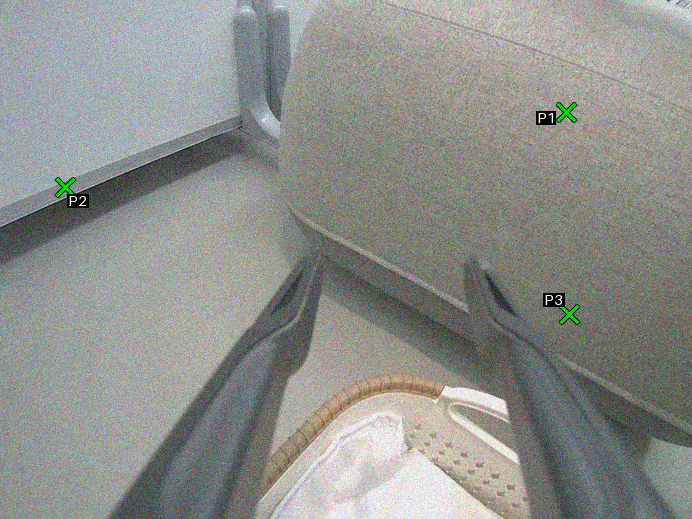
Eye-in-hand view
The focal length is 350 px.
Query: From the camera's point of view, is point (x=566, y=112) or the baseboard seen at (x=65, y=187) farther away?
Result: the baseboard seen at (x=65, y=187)
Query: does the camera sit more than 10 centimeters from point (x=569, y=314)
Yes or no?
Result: yes
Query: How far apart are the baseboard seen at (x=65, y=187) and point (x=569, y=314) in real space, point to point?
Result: approx. 55.8 centimeters
